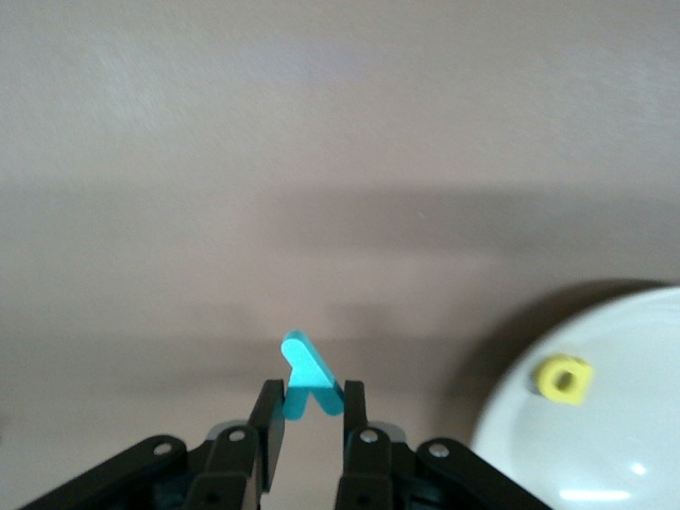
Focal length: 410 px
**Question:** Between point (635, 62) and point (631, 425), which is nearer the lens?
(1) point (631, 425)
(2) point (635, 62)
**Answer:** 2

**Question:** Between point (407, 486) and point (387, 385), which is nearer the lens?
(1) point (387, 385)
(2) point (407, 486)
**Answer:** 2

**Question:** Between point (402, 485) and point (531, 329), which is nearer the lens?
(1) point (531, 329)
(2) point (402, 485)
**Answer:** 2

